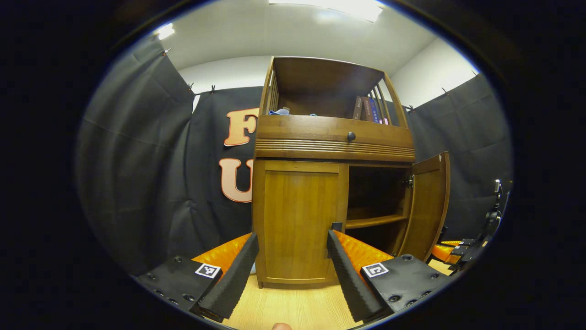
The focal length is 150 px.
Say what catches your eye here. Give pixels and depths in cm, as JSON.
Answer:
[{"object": "shoe cabinet", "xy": [334, 137], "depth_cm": 39.8}]

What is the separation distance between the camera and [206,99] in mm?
878

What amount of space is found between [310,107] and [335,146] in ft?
1.639

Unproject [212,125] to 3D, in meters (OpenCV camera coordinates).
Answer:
(-0.540, -0.314, 0.856)

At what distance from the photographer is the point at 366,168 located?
443 millimetres

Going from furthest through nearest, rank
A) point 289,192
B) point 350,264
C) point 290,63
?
point 290,63 → point 289,192 → point 350,264

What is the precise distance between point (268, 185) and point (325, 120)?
0.267 meters

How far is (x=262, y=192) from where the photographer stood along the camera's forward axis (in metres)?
0.381

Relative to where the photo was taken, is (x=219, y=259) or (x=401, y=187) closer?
(x=219, y=259)

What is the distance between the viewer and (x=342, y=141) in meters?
0.399

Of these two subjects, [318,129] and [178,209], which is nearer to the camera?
[318,129]

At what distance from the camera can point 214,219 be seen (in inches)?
31.56

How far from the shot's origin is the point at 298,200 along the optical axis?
38.2cm

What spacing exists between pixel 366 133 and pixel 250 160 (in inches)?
25.88

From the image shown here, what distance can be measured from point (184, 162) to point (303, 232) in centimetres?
86.2

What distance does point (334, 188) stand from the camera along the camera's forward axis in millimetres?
390

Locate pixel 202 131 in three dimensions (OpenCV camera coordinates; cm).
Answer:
(-61.2, -26.8, 83.6)

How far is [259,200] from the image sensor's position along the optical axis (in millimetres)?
378
